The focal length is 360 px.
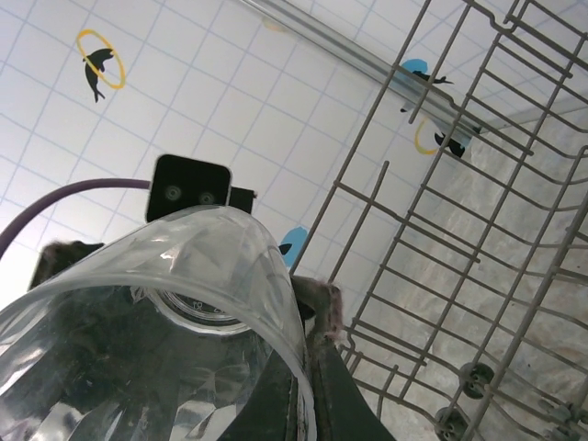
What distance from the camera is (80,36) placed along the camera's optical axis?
0.635m

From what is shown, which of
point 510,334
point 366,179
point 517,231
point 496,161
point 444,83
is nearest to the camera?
point 510,334

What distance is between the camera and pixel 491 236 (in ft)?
1.556

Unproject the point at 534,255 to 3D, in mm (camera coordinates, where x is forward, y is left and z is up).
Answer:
(394, -262, -39)

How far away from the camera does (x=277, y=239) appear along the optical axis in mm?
707

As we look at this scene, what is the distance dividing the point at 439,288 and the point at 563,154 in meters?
0.241

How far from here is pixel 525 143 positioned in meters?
0.504

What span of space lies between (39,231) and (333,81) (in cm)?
62.0

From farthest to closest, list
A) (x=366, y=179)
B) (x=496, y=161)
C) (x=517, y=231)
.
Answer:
(x=366, y=179), (x=496, y=161), (x=517, y=231)

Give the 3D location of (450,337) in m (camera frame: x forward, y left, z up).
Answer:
(0.451, -0.193, -0.147)

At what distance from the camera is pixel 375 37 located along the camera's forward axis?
23.79 inches

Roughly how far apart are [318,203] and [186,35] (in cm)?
39.4

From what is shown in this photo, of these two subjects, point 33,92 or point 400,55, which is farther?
point 33,92

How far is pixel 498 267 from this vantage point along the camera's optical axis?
43.5cm

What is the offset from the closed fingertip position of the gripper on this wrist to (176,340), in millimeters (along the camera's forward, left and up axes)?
(72, 58, -21)

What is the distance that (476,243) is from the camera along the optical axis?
0.499 m

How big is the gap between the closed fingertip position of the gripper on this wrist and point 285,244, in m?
0.615

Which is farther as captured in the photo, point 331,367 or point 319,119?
point 319,119

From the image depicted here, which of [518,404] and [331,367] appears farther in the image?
[518,404]

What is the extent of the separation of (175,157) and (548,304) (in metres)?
0.364

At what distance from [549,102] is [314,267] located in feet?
1.554

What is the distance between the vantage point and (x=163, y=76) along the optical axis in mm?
657

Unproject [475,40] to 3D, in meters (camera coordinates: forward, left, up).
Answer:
(0.490, -0.245, 0.248)

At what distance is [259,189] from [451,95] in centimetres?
39.6

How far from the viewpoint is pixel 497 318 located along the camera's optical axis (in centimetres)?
35.9

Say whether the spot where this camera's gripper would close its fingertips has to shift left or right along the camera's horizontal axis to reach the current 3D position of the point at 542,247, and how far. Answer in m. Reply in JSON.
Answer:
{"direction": "right", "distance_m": 0.265}

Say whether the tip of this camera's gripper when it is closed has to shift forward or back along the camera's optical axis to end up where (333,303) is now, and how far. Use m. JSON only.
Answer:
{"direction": "forward", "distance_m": 0.034}
